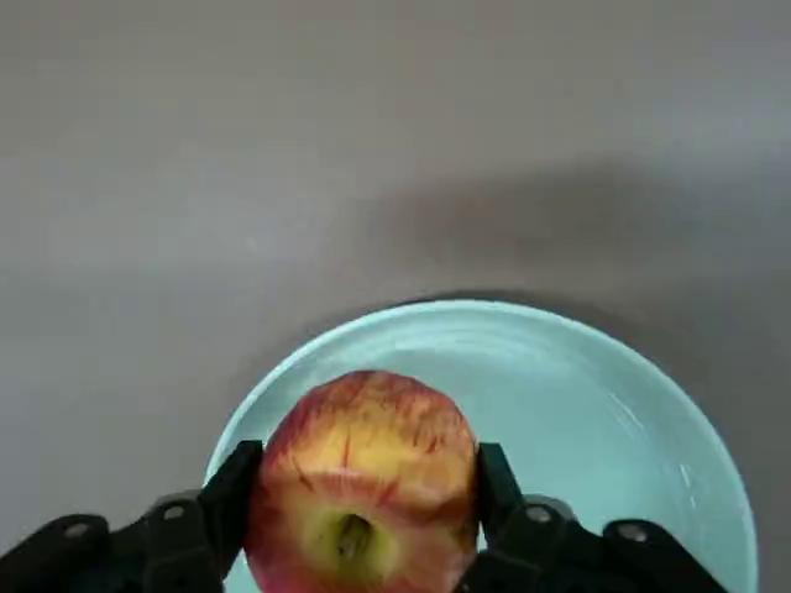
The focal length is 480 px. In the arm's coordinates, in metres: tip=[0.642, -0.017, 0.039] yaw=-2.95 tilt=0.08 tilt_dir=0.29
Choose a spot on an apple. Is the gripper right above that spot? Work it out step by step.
Apple: at (362, 483)
Spot straight below the gripper: (372, 458)
Error right in the image ≈ 0.004 m
Error up in the image ≈ 0.012 m (measured parallel to the ground, though from here the point appears below the landing spot)
Image right, in the arm's axes = (cos(yaw), sin(yaw)) = (cos(-2.95), sin(-2.95)) = (-0.982, -0.190)
Image up, in the arm's axes = (-sin(yaw), cos(yaw)) = (0.190, -0.982)
Move = error right × image right + error up × image up = 0.004 × (-0.982, -0.190) + 0.012 × (0.190, -0.982) = (-0.002, -0.013) m
Target = tip + move = (0.642, -0.017) + (-0.002, -0.013) = (0.640, -0.030) m
Length of the move = √((-0.002)² + (-0.013)²) = 0.013 m
Lined up (within 0.02 m)? 0.013 < 0.02, so yes
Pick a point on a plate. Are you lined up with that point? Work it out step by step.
Plate: at (592, 419)
Spot straight below the gripper: (372, 458)
Error right in the image ≈ 0.077 m
Error up in the image ≈ 0.004 m
Image right, in the arm's axes = (cos(yaw), sin(yaw)) = (cos(-2.95), sin(-2.95)) = (-0.982, -0.190)
Image up, in the arm's axes = (-sin(yaw), cos(yaw)) = (0.190, -0.982)
Move = error right × image right + error up × image up = 0.077 × (-0.982, -0.190) + 0.004 × (0.190, -0.982) = (-0.075, -0.019) m
Target = tip + move = (0.642, -0.017) + (-0.075, -0.019) = (0.567, -0.036) m
Length of the move = √((-0.075)² + (-0.019)²) = 0.077 m
Lined up (within 0.02 m)? 0.077 ≥ 0.02, so no
